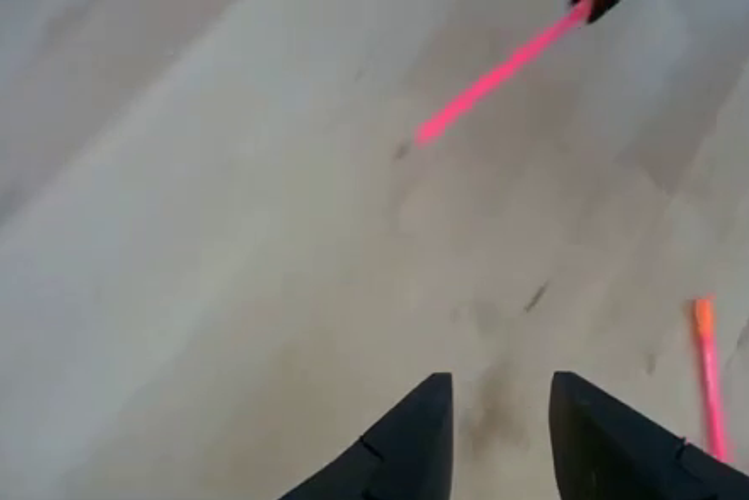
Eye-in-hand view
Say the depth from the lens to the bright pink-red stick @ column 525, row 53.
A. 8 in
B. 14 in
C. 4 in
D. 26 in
B
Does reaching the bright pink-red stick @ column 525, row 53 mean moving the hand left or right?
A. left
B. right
B
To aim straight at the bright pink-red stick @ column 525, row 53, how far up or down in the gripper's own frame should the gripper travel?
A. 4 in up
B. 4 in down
A
